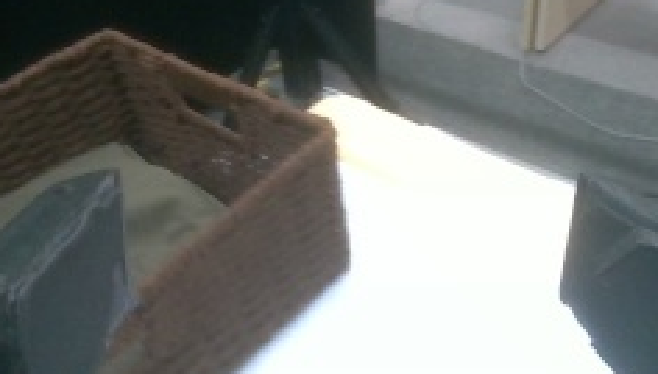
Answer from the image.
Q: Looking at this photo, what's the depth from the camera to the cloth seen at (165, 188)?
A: 44.2 centimetres
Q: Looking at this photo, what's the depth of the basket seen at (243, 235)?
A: 32.8 centimetres
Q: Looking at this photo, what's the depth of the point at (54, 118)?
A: 48.6 centimetres
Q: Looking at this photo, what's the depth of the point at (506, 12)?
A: 199.8 centimetres
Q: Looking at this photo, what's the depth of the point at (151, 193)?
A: 44.5 centimetres
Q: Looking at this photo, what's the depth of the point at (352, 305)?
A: 40.9 centimetres
